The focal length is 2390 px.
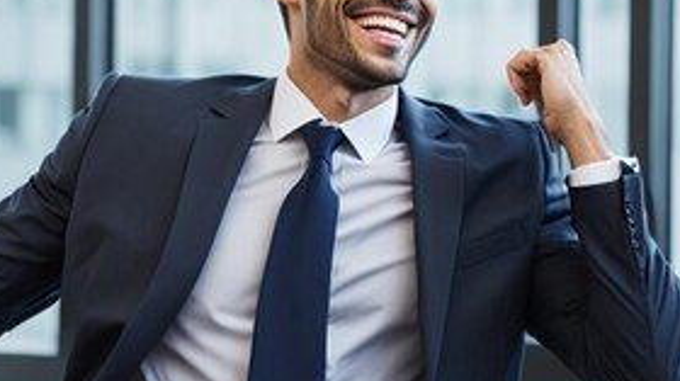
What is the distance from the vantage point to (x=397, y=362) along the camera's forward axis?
2.84 m

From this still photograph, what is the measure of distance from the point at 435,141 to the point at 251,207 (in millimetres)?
243

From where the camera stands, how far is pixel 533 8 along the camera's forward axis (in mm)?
3740

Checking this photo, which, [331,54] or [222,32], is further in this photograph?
[222,32]

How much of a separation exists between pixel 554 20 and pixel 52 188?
3.05 ft

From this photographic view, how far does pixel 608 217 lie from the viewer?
2767mm

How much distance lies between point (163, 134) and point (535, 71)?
46 centimetres

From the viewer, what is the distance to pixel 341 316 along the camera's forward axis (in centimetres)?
284

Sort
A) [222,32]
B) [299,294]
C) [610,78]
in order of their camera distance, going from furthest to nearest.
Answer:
[222,32], [610,78], [299,294]

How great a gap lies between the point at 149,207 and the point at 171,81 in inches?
8.4

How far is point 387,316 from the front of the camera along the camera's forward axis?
2.84 meters

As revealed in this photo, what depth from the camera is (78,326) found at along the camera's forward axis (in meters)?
2.88

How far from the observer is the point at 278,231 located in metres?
2.80

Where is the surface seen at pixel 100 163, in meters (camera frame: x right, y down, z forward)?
(-0.29, -0.03, 2.95)

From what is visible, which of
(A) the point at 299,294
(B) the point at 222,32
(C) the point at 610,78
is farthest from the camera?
(B) the point at 222,32

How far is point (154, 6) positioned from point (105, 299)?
1715 mm

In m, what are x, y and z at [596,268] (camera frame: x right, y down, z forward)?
(0.30, 0.09, 2.79)

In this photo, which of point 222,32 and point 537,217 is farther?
point 222,32

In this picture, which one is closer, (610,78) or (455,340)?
(455,340)

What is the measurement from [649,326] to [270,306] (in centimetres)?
45

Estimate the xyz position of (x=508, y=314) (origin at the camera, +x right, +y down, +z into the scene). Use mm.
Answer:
(203, 149, 2873)

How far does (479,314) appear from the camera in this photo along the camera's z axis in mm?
2834

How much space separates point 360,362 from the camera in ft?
9.31
